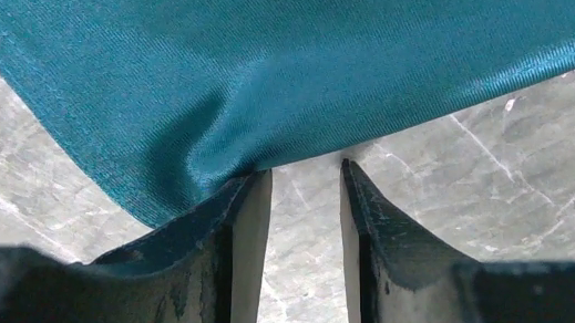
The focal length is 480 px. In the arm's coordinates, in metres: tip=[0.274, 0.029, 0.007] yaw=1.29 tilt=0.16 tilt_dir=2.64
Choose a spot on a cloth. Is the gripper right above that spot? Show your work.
Cloth: at (235, 3)
Going straight down, the gripper lands at: (303, 162)
Gap right in the picture ≈ -0.015 m
Gap up in the picture ≈ 0.058 m
Picture right, in the arm's axes = (cos(yaw), sin(yaw)) = (cos(1.29), sin(1.29)) = (0.277, 0.961)
Picture up, in the arm's axes = (-sin(yaw), cos(yaw)) = (-0.961, 0.277)
Move = gap right * picture right + gap up * picture up = -0.015 * (0.277, 0.961) + 0.058 * (-0.961, 0.277) = (-0.060, 0.002) m
Goal = tip + move = (0.274, 0.029) + (-0.060, 0.002) = (0.214, 0.031) m
Distance to move = sqrt((-0.060)^2 + 0.002^2) = 0.060 m
Lined up (within 0.02 m)? 0.060 >= 0.02, so no
